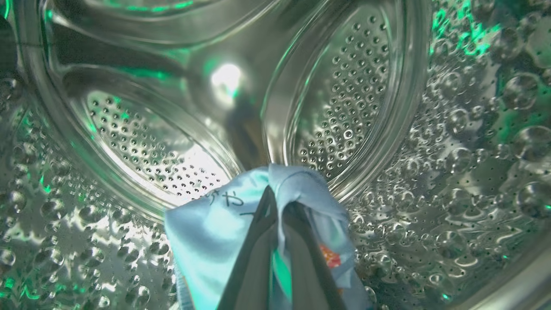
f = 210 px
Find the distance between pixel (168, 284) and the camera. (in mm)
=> Depth: 274 mm.
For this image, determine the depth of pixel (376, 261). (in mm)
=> It's 237 mm away.
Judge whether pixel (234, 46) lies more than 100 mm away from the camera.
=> yep
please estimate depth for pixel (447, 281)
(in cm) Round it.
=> The camera is 18 cm from pixel (447, 281).
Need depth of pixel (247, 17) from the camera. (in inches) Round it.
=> 10 in from the camera.
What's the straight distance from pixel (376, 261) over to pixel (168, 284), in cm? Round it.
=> I'd say 26 cm.
